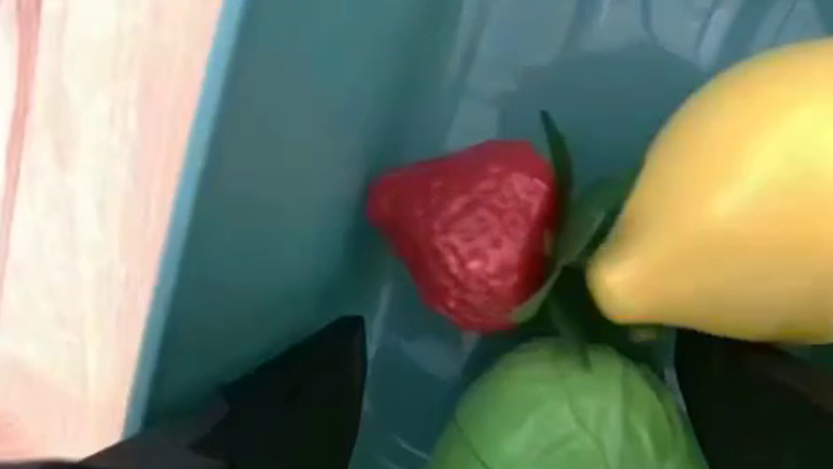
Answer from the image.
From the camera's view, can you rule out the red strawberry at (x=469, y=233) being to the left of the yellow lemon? No.
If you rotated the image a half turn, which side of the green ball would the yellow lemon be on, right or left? Left.
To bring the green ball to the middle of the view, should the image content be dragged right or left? Left.
